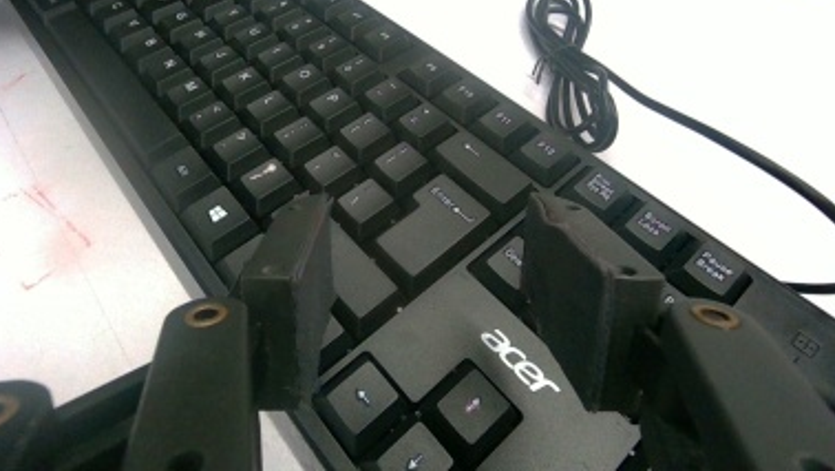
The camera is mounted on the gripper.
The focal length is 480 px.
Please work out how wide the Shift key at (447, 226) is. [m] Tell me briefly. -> The true width of the Shift key at (447, 226) is 0.02 meters.
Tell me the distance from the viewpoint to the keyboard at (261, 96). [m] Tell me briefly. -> The distance from the camera to the keyboard at (261, 96) is 0.18 meters.
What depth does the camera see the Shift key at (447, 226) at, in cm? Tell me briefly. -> The camera is separated from the Shift key at (447, 226) by 14 centimeters.
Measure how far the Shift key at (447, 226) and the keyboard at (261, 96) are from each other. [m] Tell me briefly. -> The Euclidean distance from the Shift key at (447, 226) to the keyboard at (261, 96) measures 0.09 meters.
